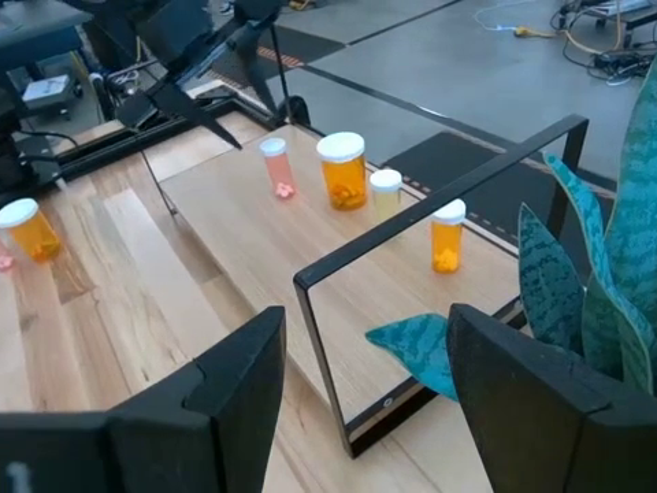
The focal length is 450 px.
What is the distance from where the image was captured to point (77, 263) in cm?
52.7

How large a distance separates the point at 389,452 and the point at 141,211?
1.485 feet

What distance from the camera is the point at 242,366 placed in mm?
71

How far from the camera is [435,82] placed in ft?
9.45

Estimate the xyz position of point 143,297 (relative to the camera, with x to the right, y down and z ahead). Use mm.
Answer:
(-197, 55, 464)

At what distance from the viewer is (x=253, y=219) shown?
0.46m

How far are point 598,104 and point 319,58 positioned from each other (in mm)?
2082

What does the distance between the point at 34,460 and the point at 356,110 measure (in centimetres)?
283.2

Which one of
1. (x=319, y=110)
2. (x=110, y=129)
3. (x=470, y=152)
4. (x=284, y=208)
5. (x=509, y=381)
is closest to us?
(x=509, y=381)

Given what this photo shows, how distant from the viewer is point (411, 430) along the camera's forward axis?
0.32 meters

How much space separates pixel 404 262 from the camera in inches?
14.87

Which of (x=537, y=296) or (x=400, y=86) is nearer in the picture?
(x=537, y=296)

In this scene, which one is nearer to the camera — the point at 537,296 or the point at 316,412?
the point at 537,296

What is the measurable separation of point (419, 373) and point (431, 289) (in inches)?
8.61

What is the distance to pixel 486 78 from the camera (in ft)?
9.25

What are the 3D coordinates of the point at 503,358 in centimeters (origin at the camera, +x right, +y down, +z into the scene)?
(3.0, 1.9, 7.6)

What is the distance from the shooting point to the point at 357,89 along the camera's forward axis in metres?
2.96
